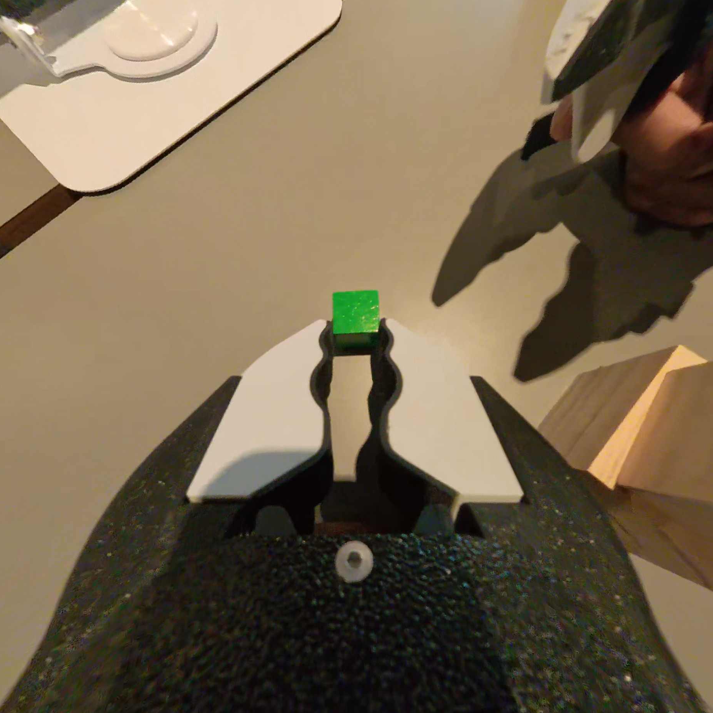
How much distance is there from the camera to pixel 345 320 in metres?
0.132

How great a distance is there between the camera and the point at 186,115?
0.634 feet

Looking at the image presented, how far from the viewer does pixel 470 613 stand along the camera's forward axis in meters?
0.045

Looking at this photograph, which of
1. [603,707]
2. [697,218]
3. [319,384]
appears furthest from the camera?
[697,218]

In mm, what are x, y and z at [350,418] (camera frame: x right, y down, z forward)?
(-3, 29, 145)

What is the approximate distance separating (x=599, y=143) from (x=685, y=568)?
14.5 centimetres

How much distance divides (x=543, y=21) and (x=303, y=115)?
0.567ft

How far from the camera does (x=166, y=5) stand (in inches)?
8.29

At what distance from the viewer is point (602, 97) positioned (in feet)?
0.326

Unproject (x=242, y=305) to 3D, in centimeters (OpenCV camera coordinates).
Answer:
(-6.0, -2.7, 16.3)

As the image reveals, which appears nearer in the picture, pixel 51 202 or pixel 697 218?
pixel 697 218

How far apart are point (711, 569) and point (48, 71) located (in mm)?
397

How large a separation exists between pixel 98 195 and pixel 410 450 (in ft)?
0.769

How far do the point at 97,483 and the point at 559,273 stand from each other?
0.799ft

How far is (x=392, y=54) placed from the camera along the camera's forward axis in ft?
0.663

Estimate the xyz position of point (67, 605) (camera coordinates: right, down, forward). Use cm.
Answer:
(-4.4, 3.8, 4.8)

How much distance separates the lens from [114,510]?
61 millimetres

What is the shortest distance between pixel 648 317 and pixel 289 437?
178 mm

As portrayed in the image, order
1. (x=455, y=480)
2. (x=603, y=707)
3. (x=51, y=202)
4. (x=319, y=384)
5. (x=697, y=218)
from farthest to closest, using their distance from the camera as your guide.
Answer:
(x=51, y=202), (x=697, y=218), (x=319, y=384), (x=455, y=480), (x=603, y=707)

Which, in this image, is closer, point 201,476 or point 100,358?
point 201,476

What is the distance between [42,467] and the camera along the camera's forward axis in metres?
0.147

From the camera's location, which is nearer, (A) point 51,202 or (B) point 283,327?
(B) point 283,327

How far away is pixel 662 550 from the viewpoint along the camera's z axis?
3.71 inches
